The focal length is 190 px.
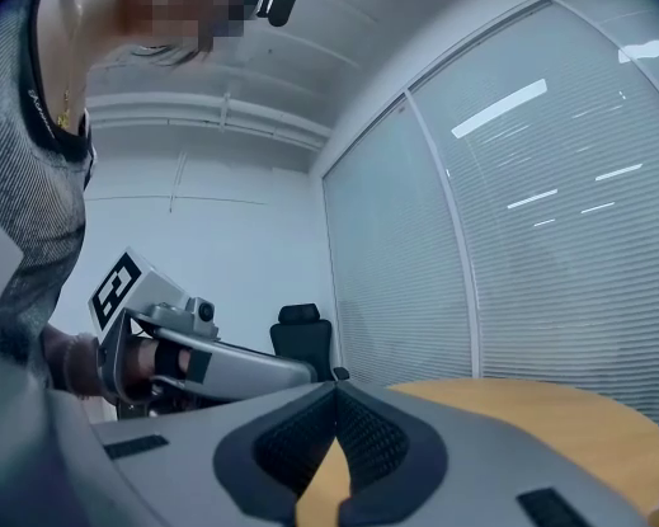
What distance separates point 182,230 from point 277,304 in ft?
3.468

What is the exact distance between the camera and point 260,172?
1.908 m

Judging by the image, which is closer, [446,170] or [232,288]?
[446,170]

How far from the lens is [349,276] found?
1485mm

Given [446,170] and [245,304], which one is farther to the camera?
[245,304]

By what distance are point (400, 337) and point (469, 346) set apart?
40.9 centimetres

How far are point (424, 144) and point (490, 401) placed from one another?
1237 millimetres

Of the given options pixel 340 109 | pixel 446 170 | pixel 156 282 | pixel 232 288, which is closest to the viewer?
pixel 156 282

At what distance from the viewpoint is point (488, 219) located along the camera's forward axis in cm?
66.9

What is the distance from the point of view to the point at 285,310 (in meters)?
1.603

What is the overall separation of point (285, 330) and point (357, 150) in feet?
5.260

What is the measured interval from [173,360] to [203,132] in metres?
2.557

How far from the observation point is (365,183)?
137.2cm

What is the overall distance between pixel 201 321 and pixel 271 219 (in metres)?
1.794

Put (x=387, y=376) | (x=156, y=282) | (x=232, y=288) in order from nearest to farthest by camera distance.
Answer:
(x=156, y=282)
(x=387, y=376)
(x=232, y=288)

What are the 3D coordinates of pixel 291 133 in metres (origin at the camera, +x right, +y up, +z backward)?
(-0.382, 1.300, -1.749)

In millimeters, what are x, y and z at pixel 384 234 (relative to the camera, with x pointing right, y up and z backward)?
(348, 190, -1202)

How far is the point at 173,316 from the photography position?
0.393 feet

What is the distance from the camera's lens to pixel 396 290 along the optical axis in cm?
108.9

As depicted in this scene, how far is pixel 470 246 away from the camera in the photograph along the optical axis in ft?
2.414

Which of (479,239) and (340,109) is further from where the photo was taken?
(340,109)

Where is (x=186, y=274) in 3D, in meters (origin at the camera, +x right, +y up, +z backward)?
(-1.173, -0.069, -1.371)

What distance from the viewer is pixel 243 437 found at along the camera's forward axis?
4.4 cm
